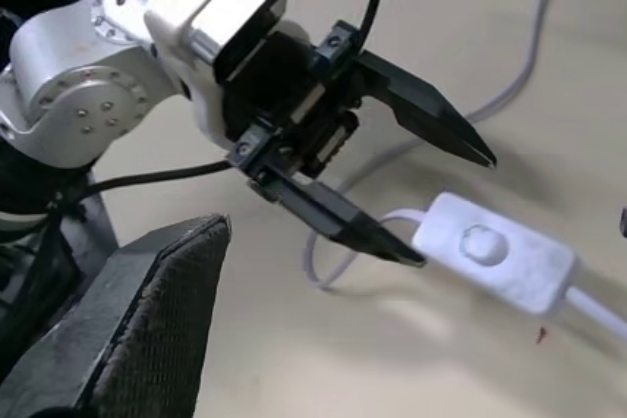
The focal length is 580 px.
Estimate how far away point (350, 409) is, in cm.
26.3
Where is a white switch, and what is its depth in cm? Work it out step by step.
Pixel: (485, 244)
Edges: (462, 234), (505, 256)
Size in pixels = sqrt((505 - 462)^2 + (256 - 234)^2) = 48 px
Actual size: about 1.7 cm
Distance = focal length * actual size / size in pixels = 580 * 1.7 / 48 = 20.5 cm
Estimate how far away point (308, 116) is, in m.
0.262
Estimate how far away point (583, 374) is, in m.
0.219
